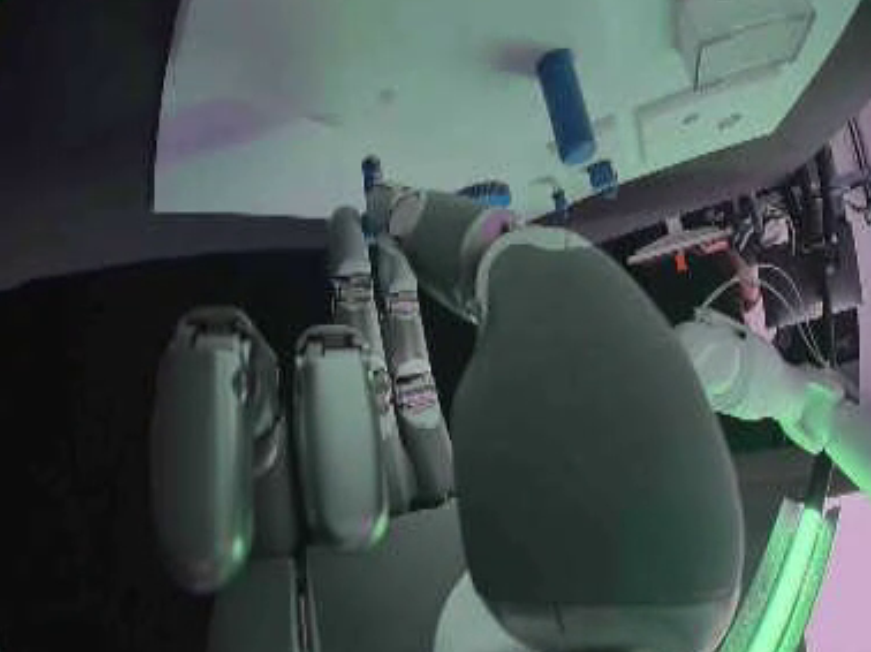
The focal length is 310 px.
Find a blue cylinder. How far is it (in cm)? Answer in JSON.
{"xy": [574, 134], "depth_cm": 10.7}
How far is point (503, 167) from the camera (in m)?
0.23
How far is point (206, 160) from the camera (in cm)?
11.1
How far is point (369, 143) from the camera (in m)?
0.15
